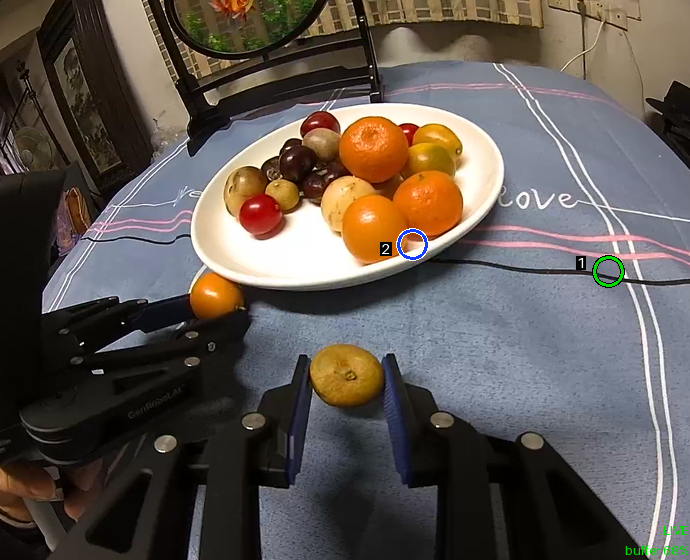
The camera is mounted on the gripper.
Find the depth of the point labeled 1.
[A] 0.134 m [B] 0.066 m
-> [A] 0.134 m
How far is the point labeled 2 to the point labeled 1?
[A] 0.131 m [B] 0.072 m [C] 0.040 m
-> [A] 0.131 m
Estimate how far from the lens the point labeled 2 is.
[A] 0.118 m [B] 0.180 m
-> [B] 0.180 m
